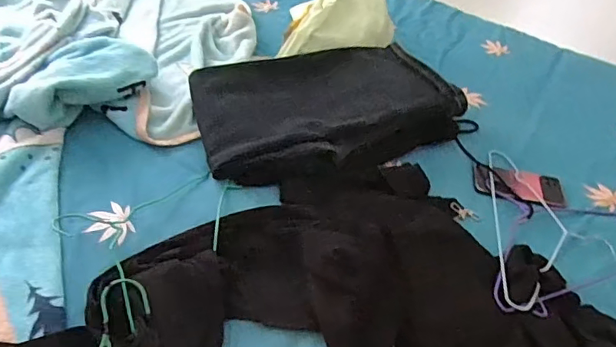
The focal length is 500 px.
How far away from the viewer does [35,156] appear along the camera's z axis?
818 millimetres

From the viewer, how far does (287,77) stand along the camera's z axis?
100.5 cm

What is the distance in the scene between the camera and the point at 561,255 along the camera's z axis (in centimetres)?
78.9

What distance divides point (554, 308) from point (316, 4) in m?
0.751

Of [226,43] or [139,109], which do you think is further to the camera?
[226,43]

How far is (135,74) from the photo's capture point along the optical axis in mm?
923

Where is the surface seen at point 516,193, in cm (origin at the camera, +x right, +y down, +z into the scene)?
(36.6, 3.6, 87.7)

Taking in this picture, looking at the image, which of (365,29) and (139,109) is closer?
(139,109)

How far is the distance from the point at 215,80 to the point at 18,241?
0.462m

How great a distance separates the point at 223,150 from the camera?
2.893 ft

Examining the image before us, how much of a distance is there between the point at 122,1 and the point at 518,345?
1125mm

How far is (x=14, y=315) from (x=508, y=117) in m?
0.998

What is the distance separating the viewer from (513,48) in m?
1.263

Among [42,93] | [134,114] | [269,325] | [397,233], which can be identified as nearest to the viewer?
[269,325]

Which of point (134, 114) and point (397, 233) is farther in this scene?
point (134, 114)

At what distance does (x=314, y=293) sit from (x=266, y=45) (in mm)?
657

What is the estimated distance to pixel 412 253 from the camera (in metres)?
0.718

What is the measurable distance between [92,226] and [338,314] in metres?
0.381

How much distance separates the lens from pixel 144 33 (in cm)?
115.2

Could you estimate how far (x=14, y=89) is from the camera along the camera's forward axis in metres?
0.835

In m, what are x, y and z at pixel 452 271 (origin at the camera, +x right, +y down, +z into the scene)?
(0.205, 0.139, 0.710)

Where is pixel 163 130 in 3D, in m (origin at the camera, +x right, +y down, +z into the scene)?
(-0.258, -0.077, 0.896)

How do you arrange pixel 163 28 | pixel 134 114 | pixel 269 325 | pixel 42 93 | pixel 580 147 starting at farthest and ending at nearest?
pixel 163 28 → pixel 580 147 → pixel 134 114 → pixel 42 93 → pixel 269 325
